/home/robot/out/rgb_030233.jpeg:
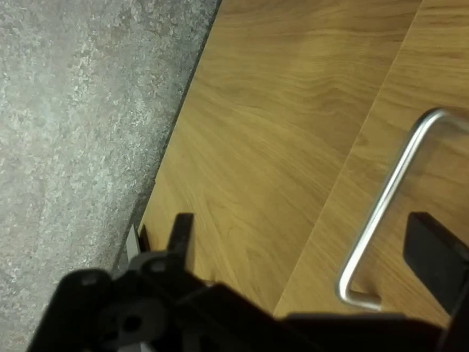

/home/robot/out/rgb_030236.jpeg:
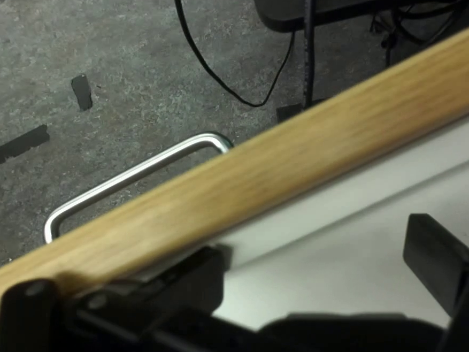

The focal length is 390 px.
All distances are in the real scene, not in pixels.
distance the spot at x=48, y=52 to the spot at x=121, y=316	1208 mm.
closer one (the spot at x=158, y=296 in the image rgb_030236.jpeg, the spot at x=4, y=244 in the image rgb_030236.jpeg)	The spot at x=158, y=296 in the image rgb_030236.jpeg.
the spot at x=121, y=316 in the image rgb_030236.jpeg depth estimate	97 mm.
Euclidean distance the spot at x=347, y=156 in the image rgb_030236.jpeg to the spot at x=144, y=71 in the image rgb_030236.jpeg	1022 mm.
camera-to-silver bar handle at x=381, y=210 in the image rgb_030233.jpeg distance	201 mm.
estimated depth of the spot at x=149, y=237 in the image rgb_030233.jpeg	779 mm.
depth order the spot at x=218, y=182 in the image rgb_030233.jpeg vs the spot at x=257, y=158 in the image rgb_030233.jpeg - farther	The spot at x=218, y=182 in the image rgb_030233.jpeg.
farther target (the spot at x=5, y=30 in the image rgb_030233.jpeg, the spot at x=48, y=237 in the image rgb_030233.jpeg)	The spot at x=48, y=237 in the image rgb_030233.jpeg.
